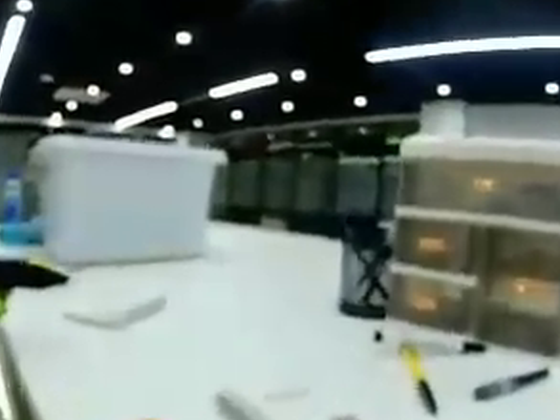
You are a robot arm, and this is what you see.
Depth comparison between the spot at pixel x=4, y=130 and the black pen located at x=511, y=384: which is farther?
The spot at pixel x=4, y=130 is deeper.
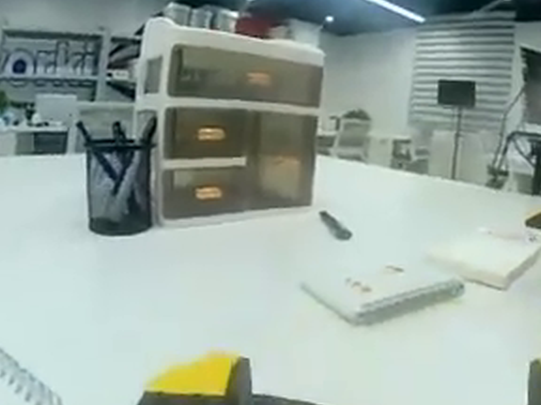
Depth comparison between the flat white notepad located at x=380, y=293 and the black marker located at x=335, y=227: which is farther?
The black marker is deeper.
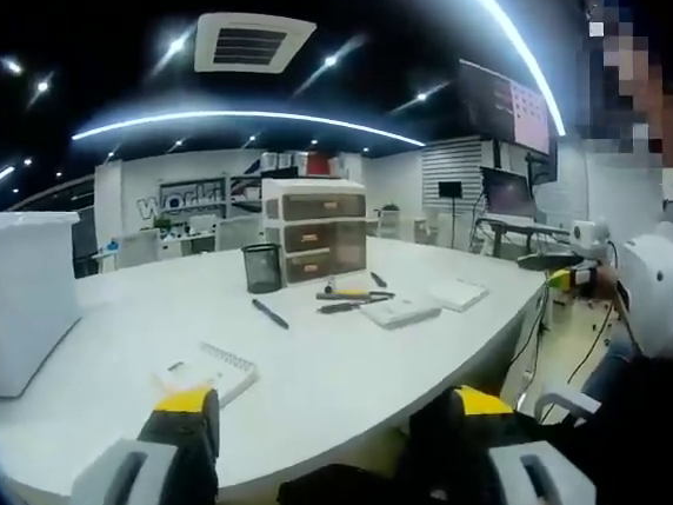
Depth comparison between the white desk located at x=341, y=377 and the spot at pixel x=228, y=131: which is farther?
The spot at pixel x=228, y=131 is deeper.
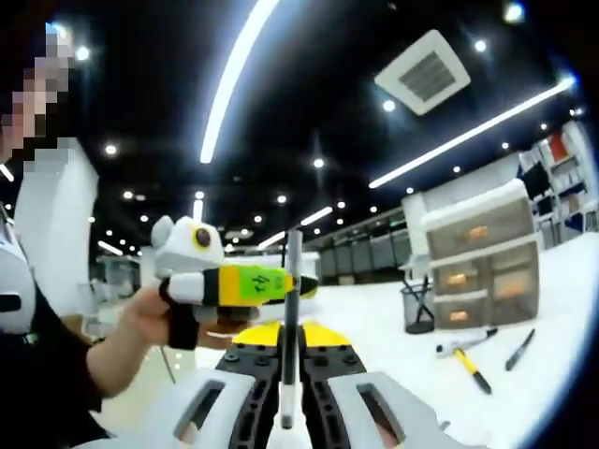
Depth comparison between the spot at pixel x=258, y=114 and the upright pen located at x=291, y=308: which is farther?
The spot at pixel x=258, y=114 is deeper.
